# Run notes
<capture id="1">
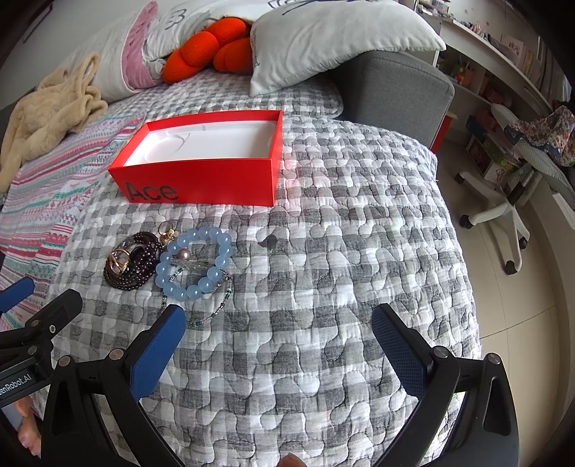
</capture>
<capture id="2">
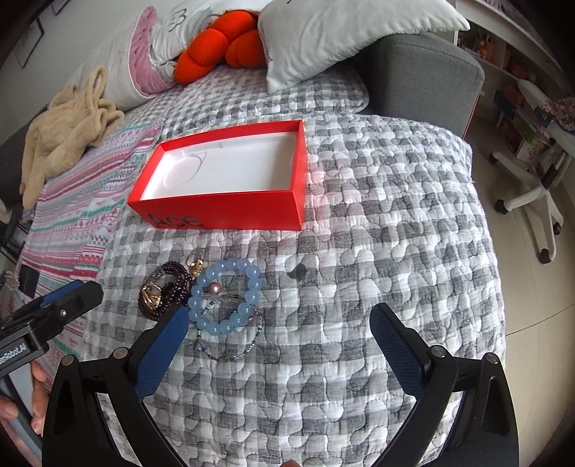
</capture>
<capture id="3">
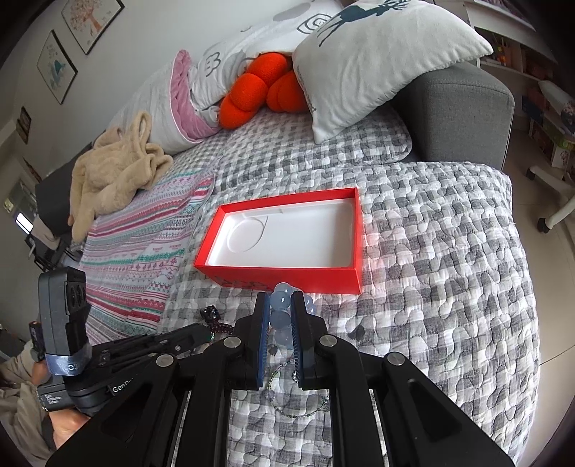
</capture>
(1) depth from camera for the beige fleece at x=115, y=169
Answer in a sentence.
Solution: The depth of the beige fleece at x=115, y=169 is 78.3 cm.
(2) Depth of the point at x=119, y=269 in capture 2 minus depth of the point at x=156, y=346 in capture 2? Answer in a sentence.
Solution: From the viewpoint, the point at x=119, y=269 in capture 2 is farther than the point at x=156, y=346 in capture 2 by approximately 15.5 cm.
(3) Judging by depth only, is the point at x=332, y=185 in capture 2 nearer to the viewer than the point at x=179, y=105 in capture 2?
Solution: yep
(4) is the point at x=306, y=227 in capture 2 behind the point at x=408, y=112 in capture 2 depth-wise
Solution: nope
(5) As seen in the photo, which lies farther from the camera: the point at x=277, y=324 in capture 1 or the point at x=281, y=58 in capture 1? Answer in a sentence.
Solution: Between the point at x=277, y=324 in capture 1 and the point at x=281, y=58 in capture 1, the object deeper in the scene is the point at x=281, y=58 in capture 1.
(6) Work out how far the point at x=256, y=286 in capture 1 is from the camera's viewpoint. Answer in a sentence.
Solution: Looking through the camera, the point at x=256, y=286 in capture 1 is about 17.0 cm away.
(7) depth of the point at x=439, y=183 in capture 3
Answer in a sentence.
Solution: The photo places the point at x=439, y=183 in capture 3 at a depth of 23.5 cm.
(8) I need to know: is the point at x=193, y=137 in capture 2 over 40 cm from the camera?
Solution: nope
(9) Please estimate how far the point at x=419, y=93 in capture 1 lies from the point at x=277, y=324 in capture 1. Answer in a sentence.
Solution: Between the point at x=419, y=93 in capture 1 and the point at x=277, y=324 in capture 1, the distance is 41.5 cm.
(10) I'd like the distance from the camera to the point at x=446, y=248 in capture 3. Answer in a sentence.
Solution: Seen from the camera, the point at x=446, y=248 in capture 3 lies at a depth of 19.0 cm.
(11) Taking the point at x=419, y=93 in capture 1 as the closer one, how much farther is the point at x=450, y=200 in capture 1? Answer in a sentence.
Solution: The point at x=450, y=200 in capture 1 is more remote from the camera than the point at x=419, y=93 in capture 1 by 51.2 cm.
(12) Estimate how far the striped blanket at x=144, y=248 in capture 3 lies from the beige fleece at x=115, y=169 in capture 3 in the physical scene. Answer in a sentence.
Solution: The segment joining the beige fleece at x=115, y=169 in capture 3 and the striped blanket at x=144, y=248 in capture 3 has a length of 58.9 cm.
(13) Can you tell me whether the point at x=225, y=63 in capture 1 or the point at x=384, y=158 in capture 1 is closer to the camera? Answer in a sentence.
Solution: Comparing the point at x=225, y=63 in capture 1 with the point at x=384, y=158 in capture 1, the nearer to the camera is the point at x=384, y=158 in capture 1.
